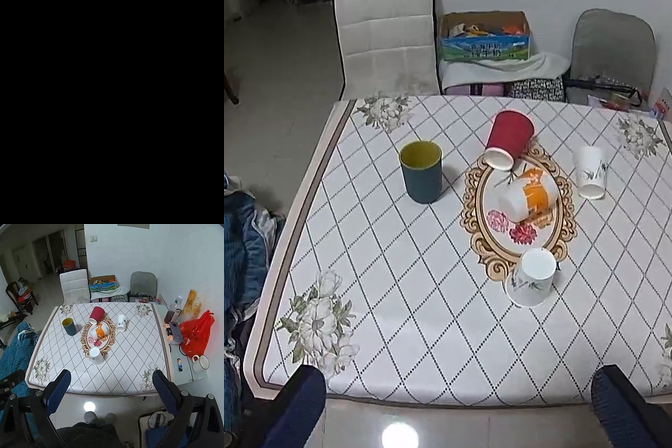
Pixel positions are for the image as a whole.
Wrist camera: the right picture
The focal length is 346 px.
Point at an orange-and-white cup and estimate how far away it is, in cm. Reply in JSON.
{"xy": [529, 197], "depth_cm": 56.9}
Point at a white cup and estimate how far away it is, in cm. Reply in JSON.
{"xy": [590, 171], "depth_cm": 61.1}
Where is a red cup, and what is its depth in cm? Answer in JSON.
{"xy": [508, 139], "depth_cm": 63.3}
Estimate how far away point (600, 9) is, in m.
1.058
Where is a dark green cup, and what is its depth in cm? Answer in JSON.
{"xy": [421, 171], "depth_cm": 55.3}
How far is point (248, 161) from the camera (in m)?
1.709
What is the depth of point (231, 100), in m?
1.973
